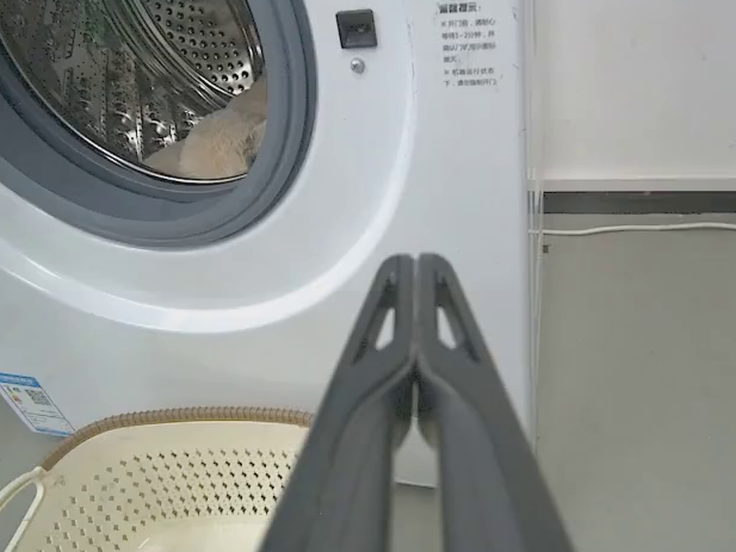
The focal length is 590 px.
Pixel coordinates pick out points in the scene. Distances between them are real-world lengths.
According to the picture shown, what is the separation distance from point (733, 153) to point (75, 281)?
87.1 centimetres

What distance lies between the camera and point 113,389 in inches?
24.98

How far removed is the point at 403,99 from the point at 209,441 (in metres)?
0.39

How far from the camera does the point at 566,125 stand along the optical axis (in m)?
0.87

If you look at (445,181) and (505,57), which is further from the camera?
(445,181)

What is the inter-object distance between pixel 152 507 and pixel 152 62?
50.0 cm

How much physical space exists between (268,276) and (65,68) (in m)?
0.32

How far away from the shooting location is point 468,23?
301 millimetres

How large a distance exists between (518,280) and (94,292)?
39.4 cm

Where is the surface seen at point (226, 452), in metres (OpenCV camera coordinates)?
(-0.139, 0.171, 0.590)

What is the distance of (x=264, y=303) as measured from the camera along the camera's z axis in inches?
20.00

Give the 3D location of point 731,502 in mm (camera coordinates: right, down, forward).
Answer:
(355, 222, 561)

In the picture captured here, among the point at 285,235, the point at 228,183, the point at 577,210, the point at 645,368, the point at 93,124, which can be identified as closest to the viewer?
the point at 285,235

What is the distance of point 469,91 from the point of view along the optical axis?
324mm

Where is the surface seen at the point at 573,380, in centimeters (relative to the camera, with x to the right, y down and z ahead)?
(24.9, 12.7, 71.0)

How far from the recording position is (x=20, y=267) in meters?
0.56

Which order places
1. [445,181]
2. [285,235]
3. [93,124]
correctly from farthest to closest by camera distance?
[93,124], [285,235], [445,181]

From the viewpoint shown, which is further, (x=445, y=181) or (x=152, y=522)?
(x=152, y=522)

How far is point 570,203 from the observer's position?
941mm

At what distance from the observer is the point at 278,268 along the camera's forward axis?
0.48m

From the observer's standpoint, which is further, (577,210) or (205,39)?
(577,210)

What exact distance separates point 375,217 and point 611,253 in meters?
0.58

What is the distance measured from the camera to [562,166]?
91.1 centimetres
